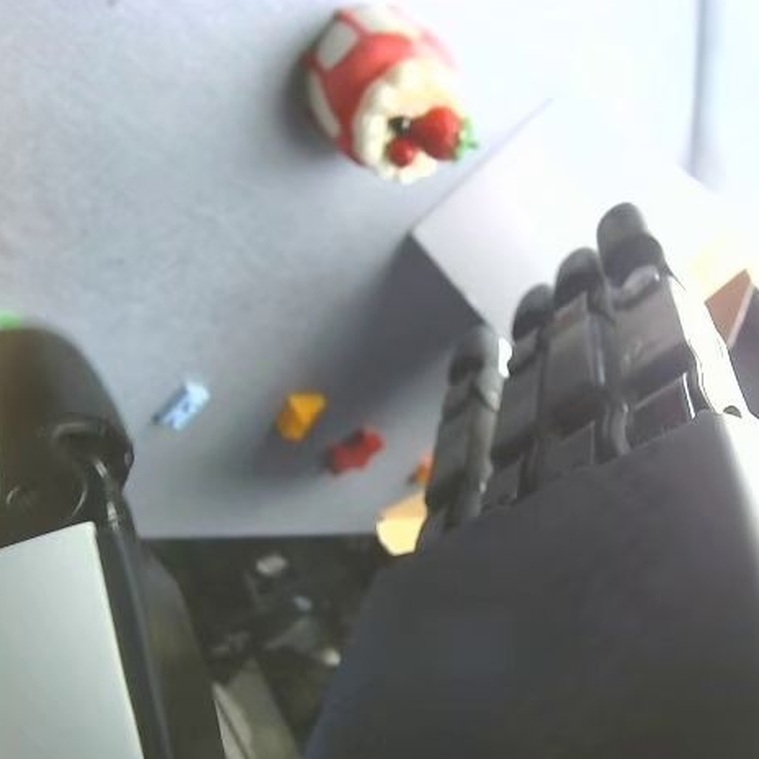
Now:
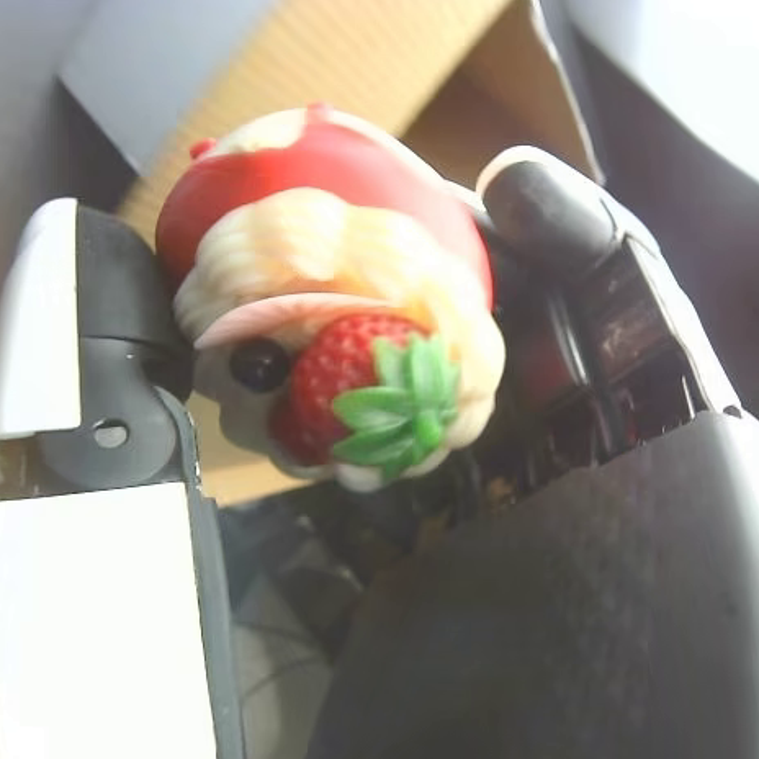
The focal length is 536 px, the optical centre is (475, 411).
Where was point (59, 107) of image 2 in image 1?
[400, 252]
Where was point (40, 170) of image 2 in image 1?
[368, 288]
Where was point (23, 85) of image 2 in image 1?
[390, 238]
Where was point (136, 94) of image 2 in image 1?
[481, 262]
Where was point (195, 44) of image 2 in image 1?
[533, 243]
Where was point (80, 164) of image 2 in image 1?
[390, 287]
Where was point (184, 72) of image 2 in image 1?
[522, 257]
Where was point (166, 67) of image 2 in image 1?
[508, 251]
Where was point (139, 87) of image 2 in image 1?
[485, 259]
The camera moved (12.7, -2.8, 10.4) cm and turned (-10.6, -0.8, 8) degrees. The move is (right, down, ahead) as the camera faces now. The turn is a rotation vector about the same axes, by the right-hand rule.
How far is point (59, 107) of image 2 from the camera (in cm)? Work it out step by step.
Match in image 1: (400, 252)
Lens distortion: small
With the camera's turn undone = (400, 252) rotated by (10.6, 0.8, -8) degrees = (372, 150)
Parallax in x = 372 - 59 = 313 px
Pixels from centre = 372 - 475 = -103 px
Depth = (focal length * move right - pixels from centre * move ahead) / parallax = (536 * 12.7 - (-103) * 10.4) / 313 = (6807.2 - (-1071.2)) / 313 = 7878.4 / 313 = 25.2 cm
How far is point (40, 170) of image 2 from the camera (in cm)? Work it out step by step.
Match in image 1: (368, 288)
Lens distortion: small
With the camera's turn undone = (368, 288) rotated by (10.6, 0.8, -8) degrees = (345, 196)
Parallax in x = 345 - 40 = 305 px
Pixels from centre = 345 - 475 = -130 px
Depth = (focal length * move right - pixels from centre * move ahead) / parallax = (536 * 12.7 - (-130) * 10.4) / 305 = (6807.2 - (-1352)) / 305 = 8159.2 / 305 = 26.8 cm
